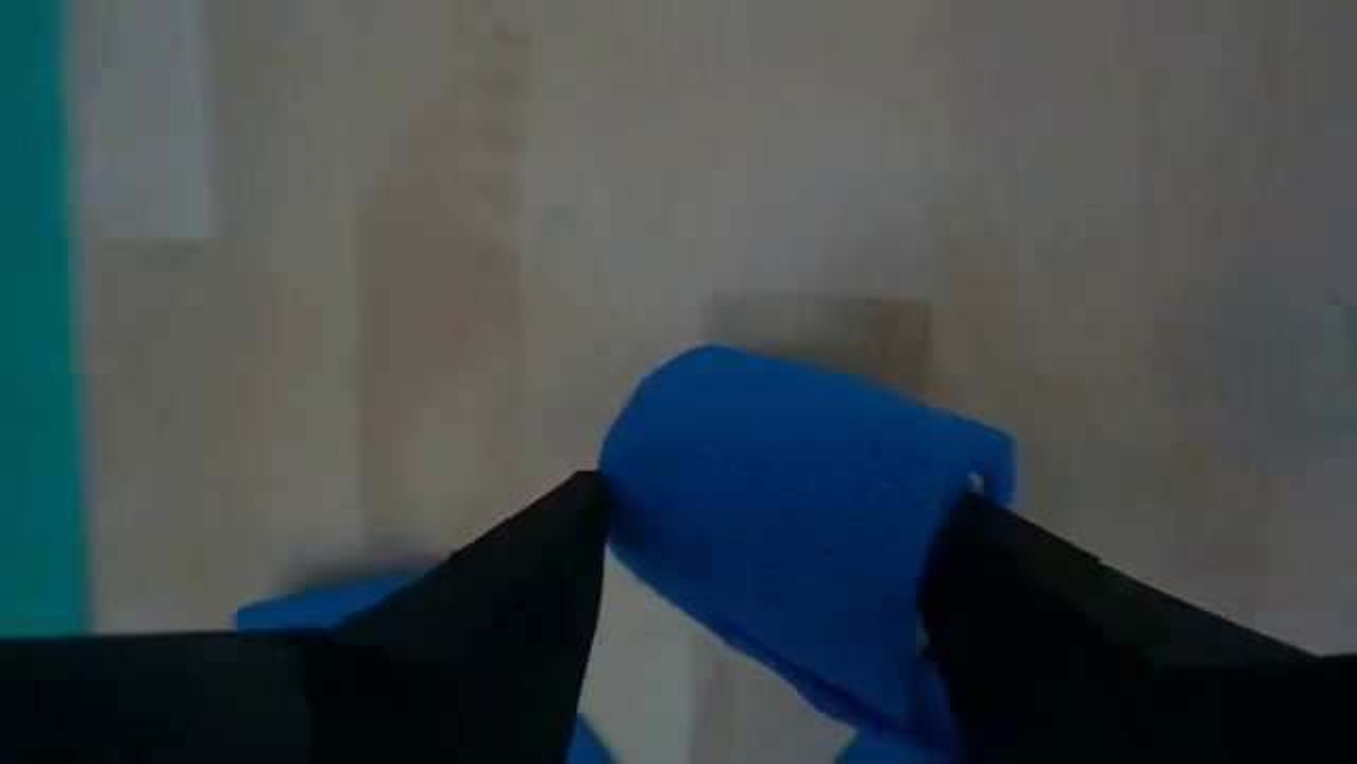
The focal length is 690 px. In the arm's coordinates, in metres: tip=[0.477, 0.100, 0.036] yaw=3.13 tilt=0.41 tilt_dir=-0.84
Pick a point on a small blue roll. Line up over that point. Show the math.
Small blue roll: at (789, 476)
Where the gripper would land: (749, 501)
Gap right in the image ≈ 0.008 m
Gap up in the image ≈ 0.007 m
Image right, in the arm's axes = (cos(yaw), sin(yaw)) = (cos(3.13), sin(3.13)) = (-1.000, 0.012)
Image up, in the arm's axes = (-sin(yaw), cos(yaw)) = (-0.012, -1.000)
Move = gap right * image right + gap up * image up = 0.008 * (-1.000, 0.012) + 0.007 * (-0.012, -1.000) = (-0.008, -0.007) m
Target = tip + move = (0.477, 0.100) + (-0.008, -0.007) = (0.469, 0.093) m
Distance to move = sqrt((-0.008)^2 + (-0.007)^2) = 0.011 m
Lined up to begin with (within 0.02 m)? 0.011 < 0.02, so yes
